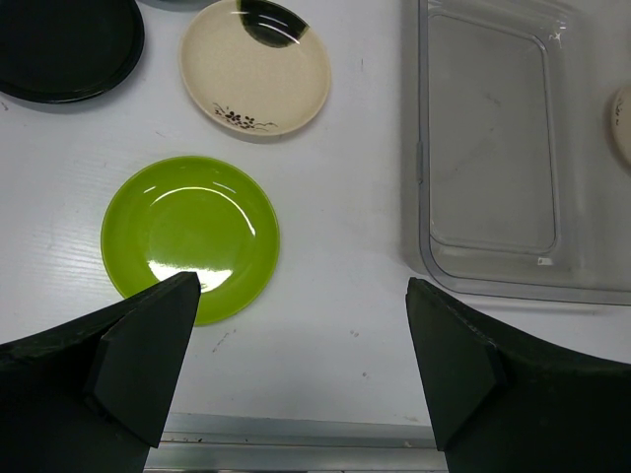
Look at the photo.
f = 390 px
1. Please tell me the depth of the lime green plate seen at (192, 232) as seen from the camera. [m]
0.353 m
2. I need to know if the black plate seen at (64, 49) is closer than 0.24 m to the camera.
no
3. I'd like the distance from the camera to the spot at (152, 157). [m]
0.356 m
4. Give me the depth of the spot at (613, 98). [m]
0.535 m
